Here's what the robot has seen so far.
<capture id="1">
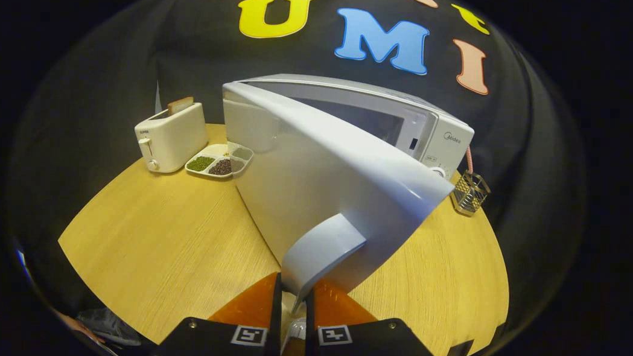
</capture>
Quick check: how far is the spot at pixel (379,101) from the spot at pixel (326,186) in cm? Approx. 21.3 cm
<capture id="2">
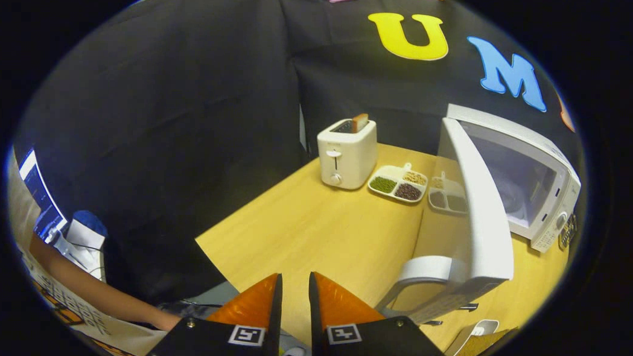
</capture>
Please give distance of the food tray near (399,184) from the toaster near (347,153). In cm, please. Approx. 18.6 cm
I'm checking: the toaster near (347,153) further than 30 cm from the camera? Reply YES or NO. YES
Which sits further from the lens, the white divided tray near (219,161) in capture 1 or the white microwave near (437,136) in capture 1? The white divided tray
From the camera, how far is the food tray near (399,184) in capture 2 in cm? Approx. 51.2 cm
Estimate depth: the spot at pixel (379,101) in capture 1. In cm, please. Approx. 26.1 cm
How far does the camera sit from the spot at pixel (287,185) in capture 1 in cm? Approx. 16.9 cm
